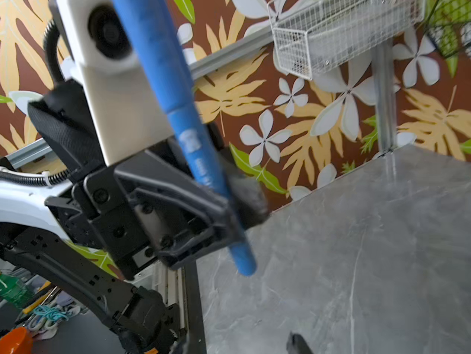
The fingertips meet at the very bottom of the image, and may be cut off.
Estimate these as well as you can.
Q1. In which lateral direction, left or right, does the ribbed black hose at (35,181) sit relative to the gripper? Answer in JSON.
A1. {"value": "left"}

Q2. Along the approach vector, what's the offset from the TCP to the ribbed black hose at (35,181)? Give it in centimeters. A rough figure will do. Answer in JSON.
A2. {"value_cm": 22}

